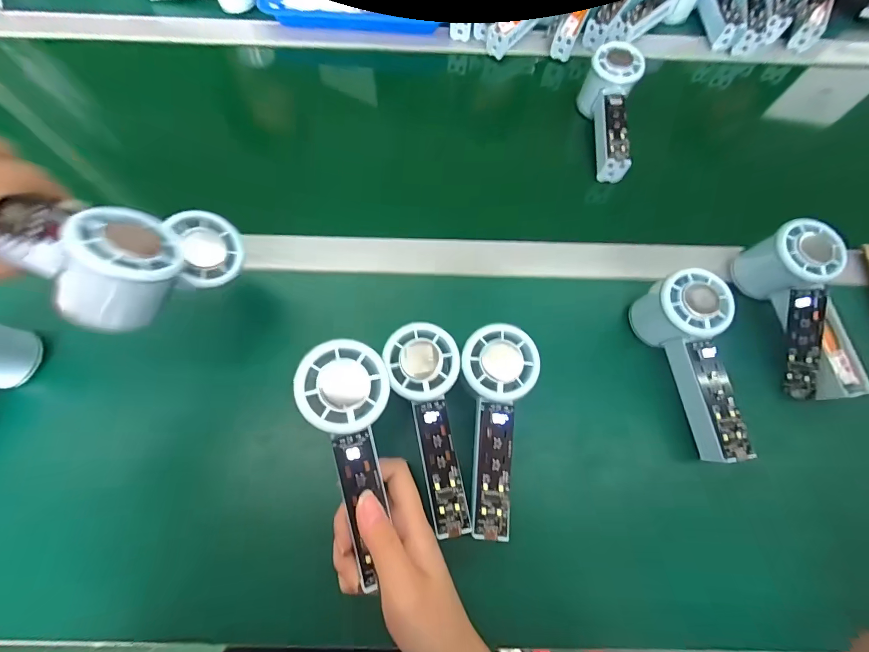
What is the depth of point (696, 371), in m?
0.289
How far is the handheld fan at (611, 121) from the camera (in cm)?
43.1
